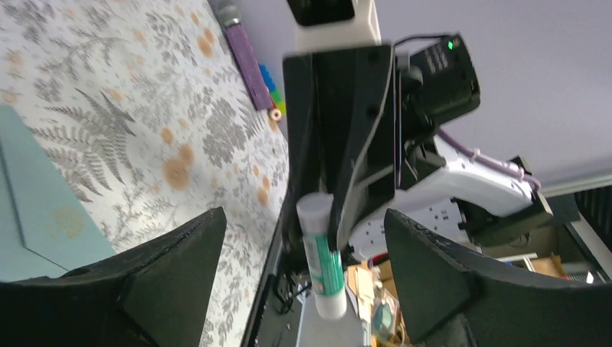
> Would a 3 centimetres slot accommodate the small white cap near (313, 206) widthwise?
yes
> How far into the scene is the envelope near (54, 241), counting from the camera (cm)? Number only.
27.1
